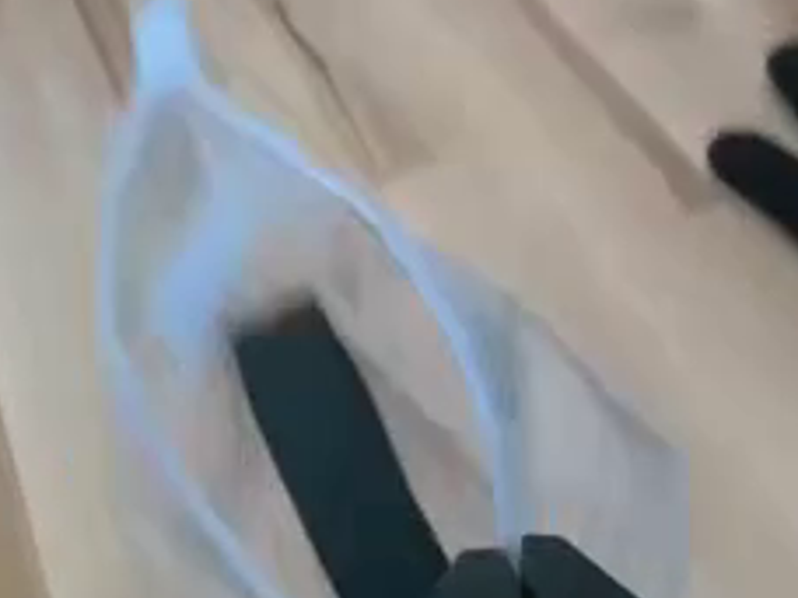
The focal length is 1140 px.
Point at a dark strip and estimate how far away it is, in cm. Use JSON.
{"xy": [330, 480], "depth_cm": 30.4}
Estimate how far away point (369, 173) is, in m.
0.369
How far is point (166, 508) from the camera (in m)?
0.309
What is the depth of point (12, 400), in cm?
34.2
